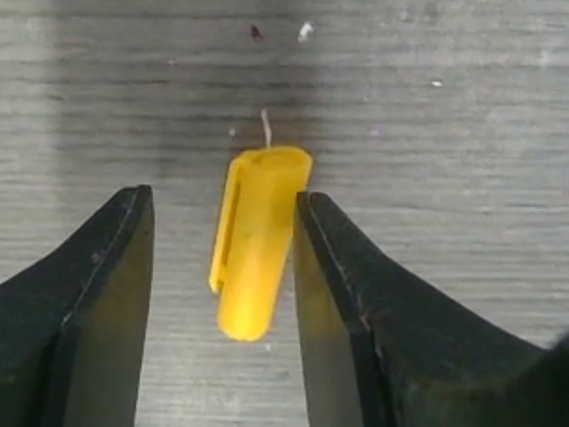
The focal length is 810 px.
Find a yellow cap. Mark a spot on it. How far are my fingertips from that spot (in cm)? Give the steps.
Where the fingertips would meet: pixel (218, 210), depth: about 14.9 cm
Yellow cap: pixel (269, 172), depth: about 14.9 cm
Forward = object depth - fingertip depth = 14.9 - 14.9 = 0.0 cm
Right of the fingertips: about 0.9 cm
Down from the fingertips: about -0.7 cm
Straight-line distance = sqrt(forward^2 + right^2 + down^2) = sqrt(0.0^2 + 0.9^2 + (-0.7)^2) = 1.1 cm
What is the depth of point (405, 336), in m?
0.08
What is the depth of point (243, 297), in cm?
15.7
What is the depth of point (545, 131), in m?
0.15
